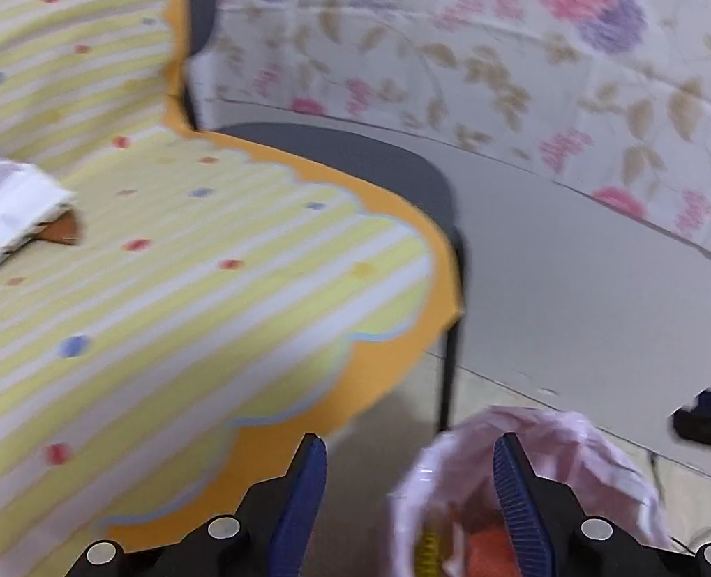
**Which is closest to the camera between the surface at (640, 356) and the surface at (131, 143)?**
the surface at (131, 143)

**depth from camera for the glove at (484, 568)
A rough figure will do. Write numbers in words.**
thirty-four centimetres

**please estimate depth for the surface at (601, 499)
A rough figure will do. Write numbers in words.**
thirty-five centimetres

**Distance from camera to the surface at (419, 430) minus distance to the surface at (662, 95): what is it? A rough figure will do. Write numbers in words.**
thirty-two centimetres

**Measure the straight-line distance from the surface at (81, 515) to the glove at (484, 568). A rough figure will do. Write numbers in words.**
thirty-six centimetres

